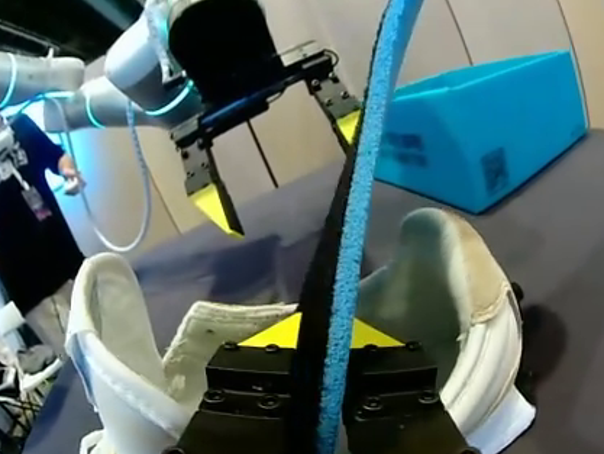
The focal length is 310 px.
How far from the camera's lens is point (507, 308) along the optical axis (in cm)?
8.5

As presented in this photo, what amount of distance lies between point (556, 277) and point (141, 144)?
1983 millimetres

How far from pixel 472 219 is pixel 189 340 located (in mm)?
298

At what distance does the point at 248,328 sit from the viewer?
134mm

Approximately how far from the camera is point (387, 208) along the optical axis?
1.379 ft

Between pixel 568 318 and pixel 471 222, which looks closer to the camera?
pixel 568 318

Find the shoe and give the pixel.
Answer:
(448, 282)

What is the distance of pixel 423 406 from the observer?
0.065m

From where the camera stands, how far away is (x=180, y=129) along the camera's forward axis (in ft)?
0.690

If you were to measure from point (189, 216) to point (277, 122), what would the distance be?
2.632ft

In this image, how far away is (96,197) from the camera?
1587mm

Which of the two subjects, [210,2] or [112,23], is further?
[112,23]

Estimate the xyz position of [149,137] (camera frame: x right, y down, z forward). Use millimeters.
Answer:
(-927, -520, 1622)

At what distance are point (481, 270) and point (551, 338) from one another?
0.118 metres

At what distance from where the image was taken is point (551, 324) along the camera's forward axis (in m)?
0.143

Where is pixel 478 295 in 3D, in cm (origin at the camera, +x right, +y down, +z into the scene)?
(5.8, 2.4, 8.7)

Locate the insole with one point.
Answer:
[383, 93]

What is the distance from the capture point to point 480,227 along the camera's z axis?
0.917 ft

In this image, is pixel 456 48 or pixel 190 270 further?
pixel 456 48
